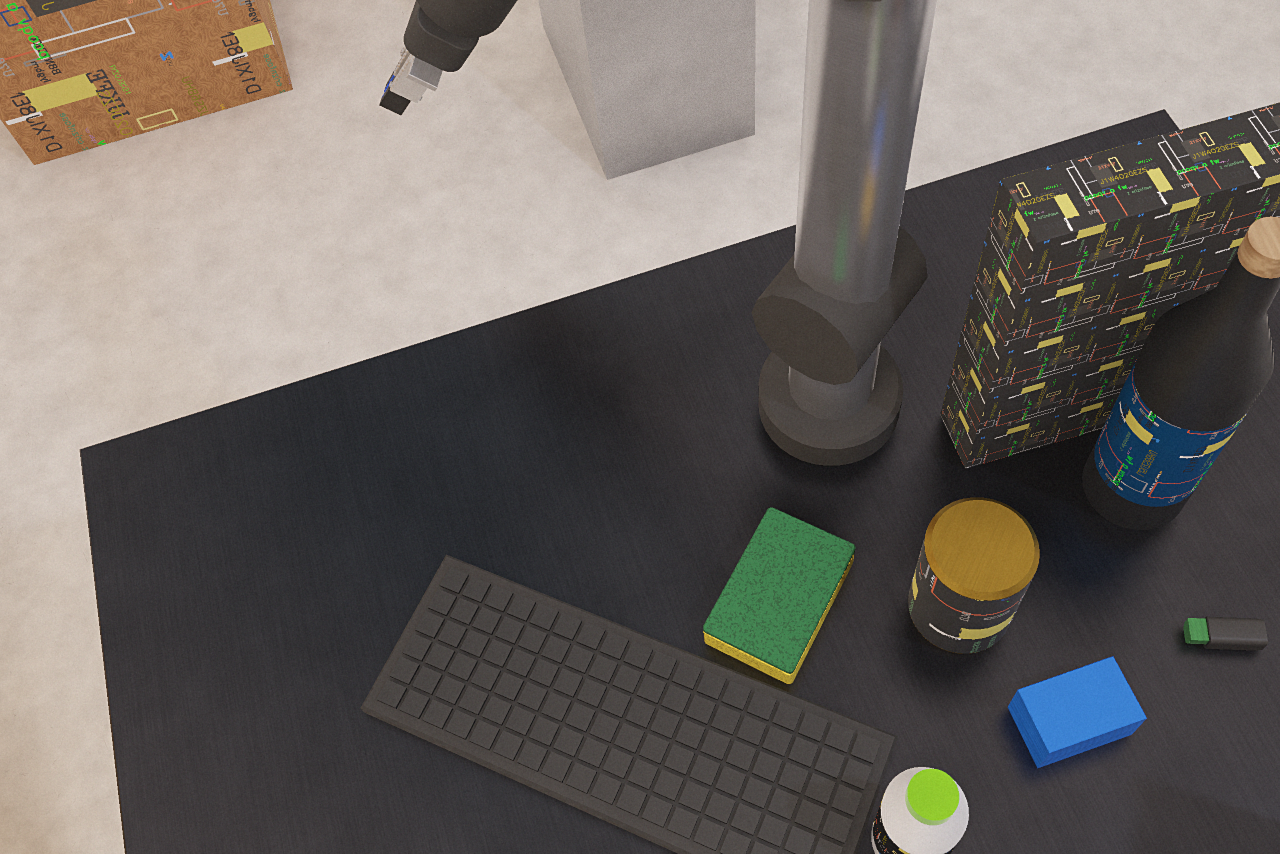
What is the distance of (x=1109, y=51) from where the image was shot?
7.586ft

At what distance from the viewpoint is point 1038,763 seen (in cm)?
85.3

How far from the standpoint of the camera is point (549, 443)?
3.328ft

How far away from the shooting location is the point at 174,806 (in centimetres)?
89.2

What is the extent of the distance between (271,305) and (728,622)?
149.8 centimetres

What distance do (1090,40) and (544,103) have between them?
1.020 metres

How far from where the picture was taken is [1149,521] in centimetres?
92.5

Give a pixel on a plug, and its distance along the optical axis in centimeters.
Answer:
(1226, 633), 87.7 centimeters

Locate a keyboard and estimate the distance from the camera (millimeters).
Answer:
(627,723), 882 millimeters

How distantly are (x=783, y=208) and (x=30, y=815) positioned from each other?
150.3cm

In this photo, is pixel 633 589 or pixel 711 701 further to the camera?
pixel 633 589

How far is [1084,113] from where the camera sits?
2.244 m

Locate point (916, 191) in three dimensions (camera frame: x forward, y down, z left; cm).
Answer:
(111.2, -20.8, -24.4)

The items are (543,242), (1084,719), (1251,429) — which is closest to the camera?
(1084,719)

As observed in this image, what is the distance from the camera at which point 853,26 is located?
62.7cm

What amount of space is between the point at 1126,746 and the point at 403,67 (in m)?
0.730

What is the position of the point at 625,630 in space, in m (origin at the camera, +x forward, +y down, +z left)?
(0.916, 0.148, 0.011)

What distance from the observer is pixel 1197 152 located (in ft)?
2.464

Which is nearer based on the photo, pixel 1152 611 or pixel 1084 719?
pixel 1084 719
